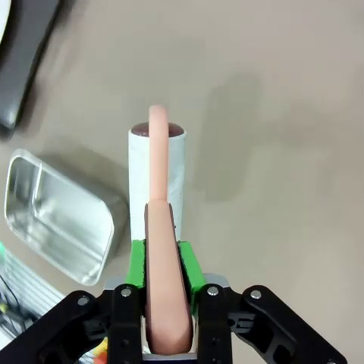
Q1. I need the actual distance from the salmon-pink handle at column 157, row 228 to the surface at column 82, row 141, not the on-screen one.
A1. 24.8 centimeters.

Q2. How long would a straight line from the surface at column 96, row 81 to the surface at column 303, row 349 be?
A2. 34.4 centimeters.

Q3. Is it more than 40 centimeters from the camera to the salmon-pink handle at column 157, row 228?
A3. No.

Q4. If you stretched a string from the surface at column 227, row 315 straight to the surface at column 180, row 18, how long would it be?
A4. 30.0 centimeters.

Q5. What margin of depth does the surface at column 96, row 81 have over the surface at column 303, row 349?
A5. 24.9 centimeters.

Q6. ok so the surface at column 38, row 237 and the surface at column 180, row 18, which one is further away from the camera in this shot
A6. The surface at column 38, row 237.

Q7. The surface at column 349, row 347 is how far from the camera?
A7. 29.7 centimeters.

